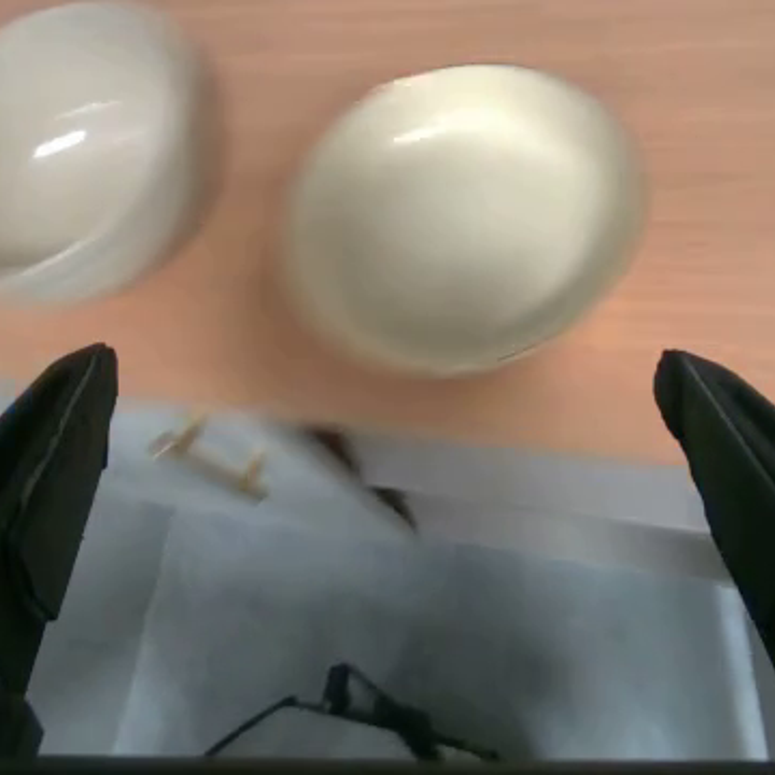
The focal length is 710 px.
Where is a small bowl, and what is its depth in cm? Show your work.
Location: (468, 196)
Edge pixels: (289, 220), (640, 220)
Apparent size = 640 - 289 = 351 px
Physical size ~ 16.3 cm
Depth = focal length * physical size / apparent size = 710 * 16.3 / 351 = 33.0 cm
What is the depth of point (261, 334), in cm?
33.5
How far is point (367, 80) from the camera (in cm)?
38.8
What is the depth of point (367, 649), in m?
1.009
